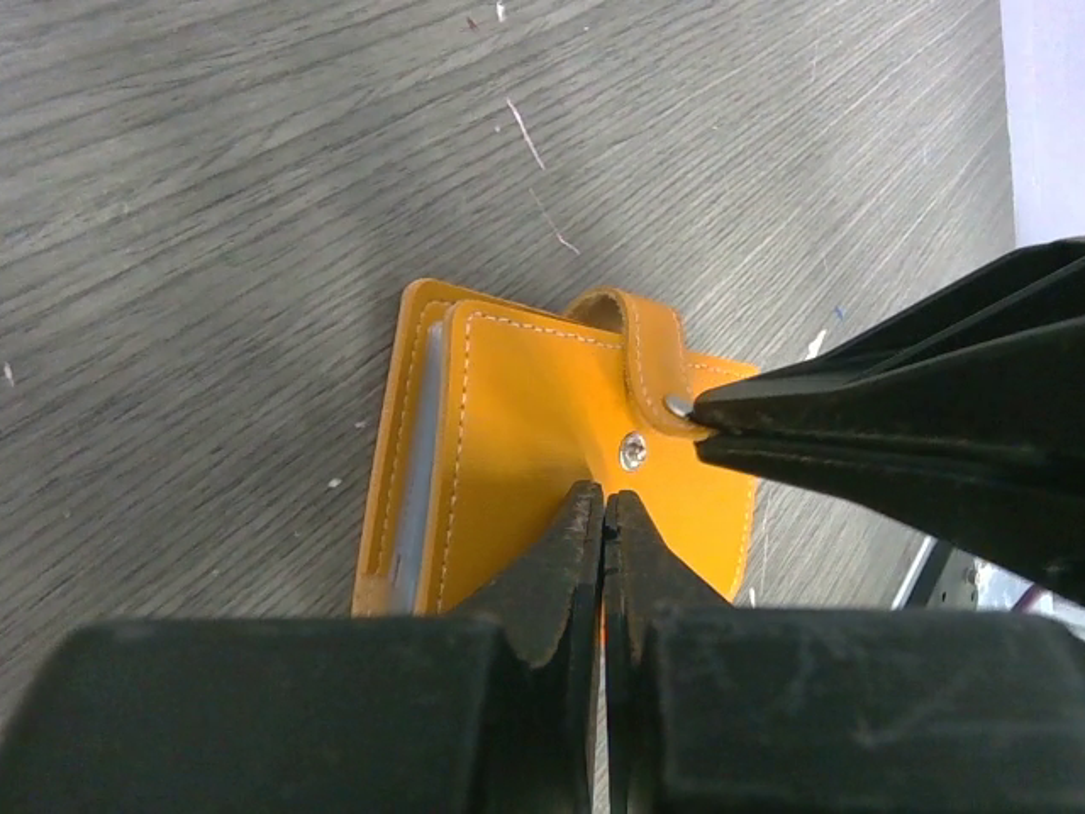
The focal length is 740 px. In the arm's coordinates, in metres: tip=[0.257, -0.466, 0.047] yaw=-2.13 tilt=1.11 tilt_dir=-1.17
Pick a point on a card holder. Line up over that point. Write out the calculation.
Card holder: pixel (534, 399)
Spot straight below the gripper: (599, 499)
Offset right in the image ≈ -0.016 m
Offset up in the image ≈ 0.020 m
Image right, in the arm's axes = (cos(yaw), sin(yaw)) = (cos(-2.13), sin(-2.13)) = (-0.531, -0.848)
Image up, in the arm's axes = (-sin(yaw), cos(yaw)) = (0.848, -0.531)
Move = offset right × image right + offset up × image up = -0.016 × (-0.531, -0.848) + 0.020 × (0.848, -0.531) = (0.025, 0.003) m
Target = tip + move = (0.257, -0.466) + (0.025, 0.003) = (0.282, -0.463) m
Length of the move = √(0.025² + 0.003²) = 0.025 m
Lined up to begin with (within 0.02 m)? 0.025 ≥ 0.02, so no
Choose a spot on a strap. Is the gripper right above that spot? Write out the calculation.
Strap: pixel (609, 309)
Spot straight below the gripper: (599, 499)
Offset right in the image ≈ 0.017 m
Offset up in the image ≈ 0.040 m
Image right, in the arm's axes = (cos(yaw), sin(yaw)) = (cos(-2.13), sin(-2.13)) = (-0.531, -0.848)
Image up, in the arm's axes = (-sin(yaw), cos(yaw)) = (0.848, -0.531)
Move = offset right × image right + offset up × image up = 0.017 × (-0.531, -0.848) + 0.040 × (0.848, -0.531) = (0.025, -0.036) m
Target = tip + move = (0.257, -0.466) + (0.025, -0.036) = (0.282, -0.502) m
Length of the move = √(0.025² + (-0.036)²) = 0.044 m
Lined up (within 0.02 m)? 0.044 ≥ 0.02, so no
